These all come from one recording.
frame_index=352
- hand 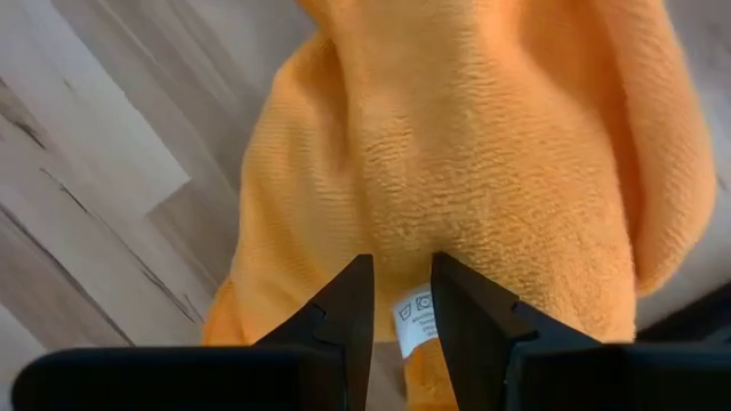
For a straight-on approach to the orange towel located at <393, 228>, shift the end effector 4 millimeters to the left and 10 millimeters up.
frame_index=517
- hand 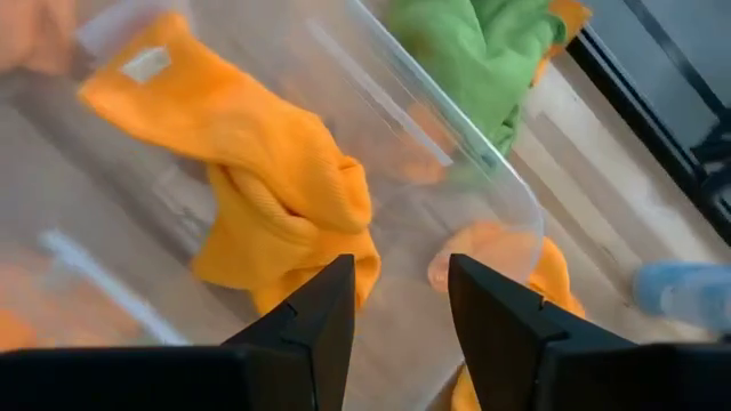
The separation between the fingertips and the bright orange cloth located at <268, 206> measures 135 millimeters.
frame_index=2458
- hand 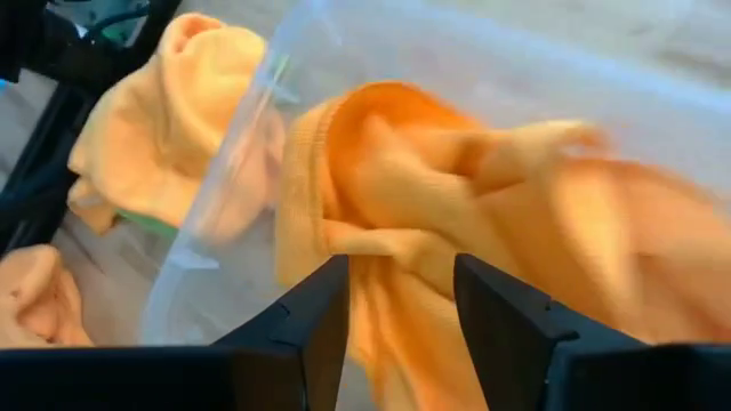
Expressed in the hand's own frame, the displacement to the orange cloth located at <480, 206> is 30 millimeters to the right, 7 millimeters up and 35 millimeters forward.
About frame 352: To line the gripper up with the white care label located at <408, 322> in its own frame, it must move 19 millimeters down.
